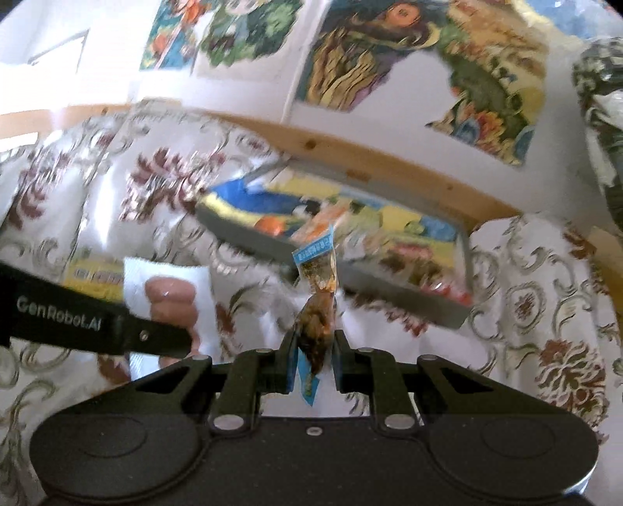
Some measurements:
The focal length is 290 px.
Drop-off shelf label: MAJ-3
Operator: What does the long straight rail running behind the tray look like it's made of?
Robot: It looks like it's made of wood.
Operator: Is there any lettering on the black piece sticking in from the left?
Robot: Yes, it has white lettering that reads GenRobot.AI.
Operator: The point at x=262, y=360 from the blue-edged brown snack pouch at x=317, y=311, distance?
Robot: about 2.0 inches
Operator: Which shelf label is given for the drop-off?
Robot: MAJ-3
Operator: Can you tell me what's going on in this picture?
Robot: A black gripper holds a small clear packet with blue ends and brown contents, in front of a tray of colorful items on a shiny patterned cloth, with bright pictures on the wall behind.
